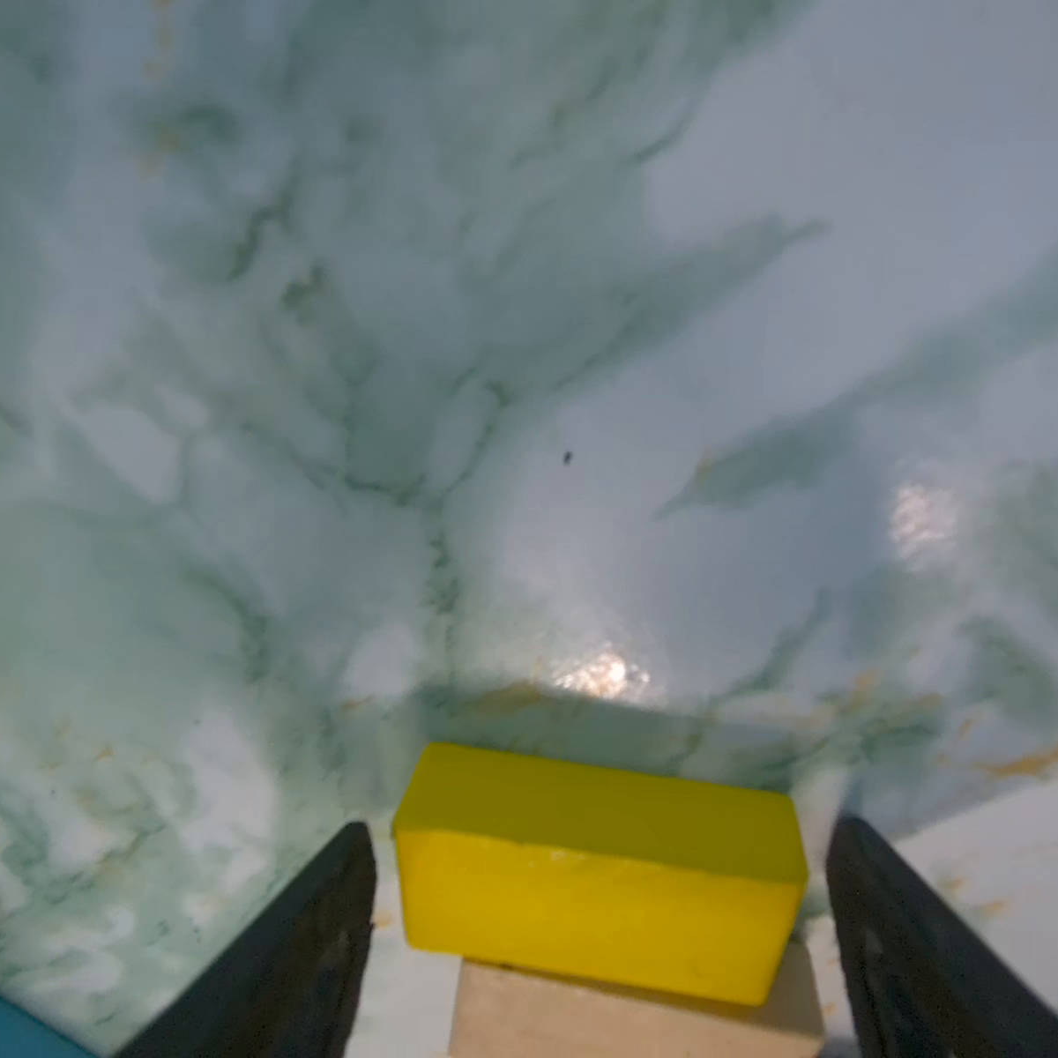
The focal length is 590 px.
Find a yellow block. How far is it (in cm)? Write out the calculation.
Position in the image: (565, 868)
Endpoints: (395, 840), (798, 905)
Span in the image = √((798 - 395)² + (905 - 840)²) = 408 px
Real span ≈ 5.5 cm
Depth = focal length · real span / span in the image = 590 · 5.5 / 408 = 8.0 cm
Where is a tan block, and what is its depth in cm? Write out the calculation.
Position in the image: (524, 1016)
Endpoints: (457, 999), (818, 999)
Span in the image = 818 - 457 = 361 px
Real span ≈ 5.8 cm
Depth = focal length · real span / span in the image = 590 · 5.8 / 361 = 9.5 cm
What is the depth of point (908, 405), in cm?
6.8
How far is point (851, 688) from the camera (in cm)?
8.4
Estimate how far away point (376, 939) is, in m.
0.116
